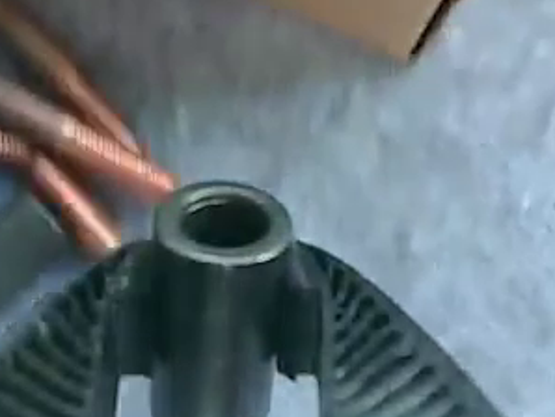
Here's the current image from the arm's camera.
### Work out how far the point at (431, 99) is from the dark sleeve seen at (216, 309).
12.0cm

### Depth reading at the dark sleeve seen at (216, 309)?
11.6cm

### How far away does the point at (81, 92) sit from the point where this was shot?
20.3cm

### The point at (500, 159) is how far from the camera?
21.7cm

